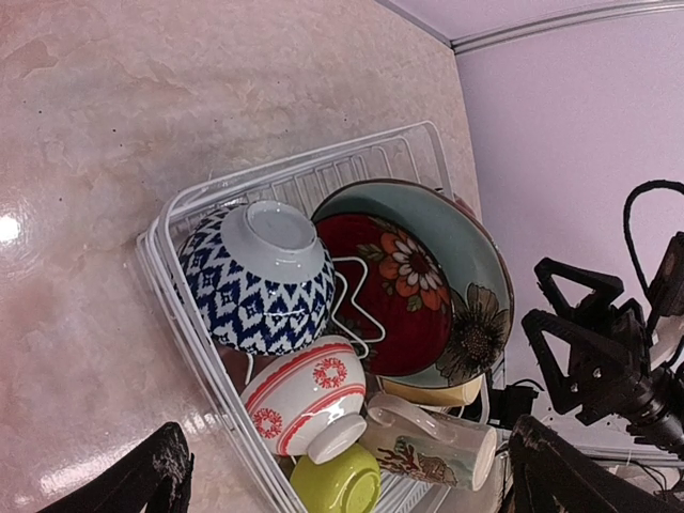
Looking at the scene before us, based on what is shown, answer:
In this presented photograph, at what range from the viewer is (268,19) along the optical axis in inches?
13.73

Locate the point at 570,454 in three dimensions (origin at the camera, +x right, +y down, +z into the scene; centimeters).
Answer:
(5.2, 4.5, 6.7)

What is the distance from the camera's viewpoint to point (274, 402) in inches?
9.19

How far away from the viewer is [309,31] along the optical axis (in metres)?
0.395

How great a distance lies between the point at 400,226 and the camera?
0.916 ft

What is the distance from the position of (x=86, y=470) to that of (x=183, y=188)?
237 mm

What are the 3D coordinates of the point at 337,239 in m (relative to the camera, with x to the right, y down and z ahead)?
(-0.005, -0.015, 0.313)

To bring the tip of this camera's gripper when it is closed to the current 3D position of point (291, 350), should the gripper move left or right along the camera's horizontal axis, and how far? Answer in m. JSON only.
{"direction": "left", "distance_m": 0.033}

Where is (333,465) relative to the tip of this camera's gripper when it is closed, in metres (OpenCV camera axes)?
(-0.010, 0.145, 0.225)

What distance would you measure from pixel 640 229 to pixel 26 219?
0.926m

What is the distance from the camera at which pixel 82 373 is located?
0.705 feet

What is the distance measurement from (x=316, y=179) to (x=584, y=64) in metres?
0.672

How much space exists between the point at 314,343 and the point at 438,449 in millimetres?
200

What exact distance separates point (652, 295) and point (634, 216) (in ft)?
1.888

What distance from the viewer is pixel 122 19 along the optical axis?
0.231m

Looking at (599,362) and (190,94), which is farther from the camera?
(190,94)

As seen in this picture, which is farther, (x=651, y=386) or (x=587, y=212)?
(x=587, y=212)

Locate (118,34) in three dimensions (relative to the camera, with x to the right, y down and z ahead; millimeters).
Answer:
(-182, -180, 230)

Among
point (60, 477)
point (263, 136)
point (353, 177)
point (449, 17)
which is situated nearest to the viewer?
point (60, 477)

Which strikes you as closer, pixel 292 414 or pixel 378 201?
pixel 292 414

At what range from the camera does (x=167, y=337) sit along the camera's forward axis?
26.9 centimetres

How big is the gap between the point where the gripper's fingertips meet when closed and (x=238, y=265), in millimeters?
135

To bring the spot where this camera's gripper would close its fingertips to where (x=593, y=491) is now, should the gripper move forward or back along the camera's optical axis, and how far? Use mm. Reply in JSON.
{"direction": "back", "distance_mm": 41}

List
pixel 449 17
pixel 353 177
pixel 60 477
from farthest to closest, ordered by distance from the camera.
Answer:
pixel 449 17, pixel 353 177, pixel 60 477

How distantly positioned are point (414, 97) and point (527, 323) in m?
0.454

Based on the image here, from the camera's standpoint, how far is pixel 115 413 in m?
0.230

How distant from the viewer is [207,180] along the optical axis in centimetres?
30.1
